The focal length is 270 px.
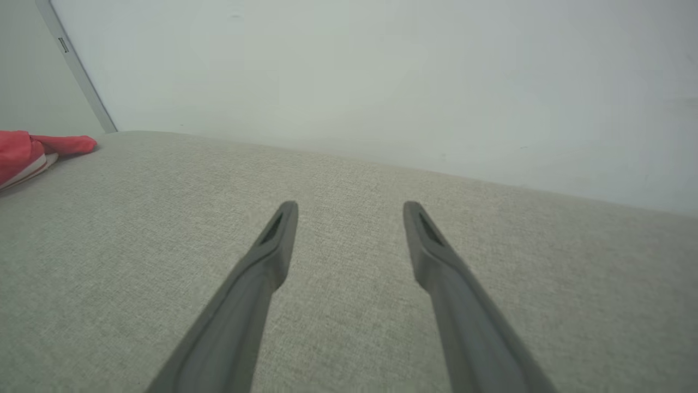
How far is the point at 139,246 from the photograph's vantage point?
21.0 cm

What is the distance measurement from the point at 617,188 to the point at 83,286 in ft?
2.002

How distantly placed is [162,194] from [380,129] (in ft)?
1.093

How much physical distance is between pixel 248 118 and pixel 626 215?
1.981ft

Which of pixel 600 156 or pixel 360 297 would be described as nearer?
pixel 360 297

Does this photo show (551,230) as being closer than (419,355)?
No

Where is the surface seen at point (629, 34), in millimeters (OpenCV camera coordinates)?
(322, -181, 281)

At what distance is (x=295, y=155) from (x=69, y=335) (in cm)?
26.5

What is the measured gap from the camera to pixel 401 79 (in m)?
0.407

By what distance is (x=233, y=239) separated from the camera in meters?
0.211

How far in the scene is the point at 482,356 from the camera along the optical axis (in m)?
0.057

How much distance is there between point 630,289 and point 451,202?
0.435 feet

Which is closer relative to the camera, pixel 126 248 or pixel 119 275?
pixel 119 275

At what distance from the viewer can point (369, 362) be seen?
0.441ft

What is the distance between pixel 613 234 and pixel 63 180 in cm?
58.8

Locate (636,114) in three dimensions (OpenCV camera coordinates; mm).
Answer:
(365, -98, 316)

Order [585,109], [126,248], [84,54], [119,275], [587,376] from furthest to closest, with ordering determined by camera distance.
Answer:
[84,54], [585,109], [126,248], [119,275], [587,376]

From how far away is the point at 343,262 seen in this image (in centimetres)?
18.8

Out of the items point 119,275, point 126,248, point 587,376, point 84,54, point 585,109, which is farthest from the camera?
point 84,54

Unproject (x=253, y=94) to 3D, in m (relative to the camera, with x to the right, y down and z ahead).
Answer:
(-0.189, -0.197, 0.529)

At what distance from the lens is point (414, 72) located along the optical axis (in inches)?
15.52

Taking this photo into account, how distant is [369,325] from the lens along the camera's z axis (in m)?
0.150

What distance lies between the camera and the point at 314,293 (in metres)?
0.169
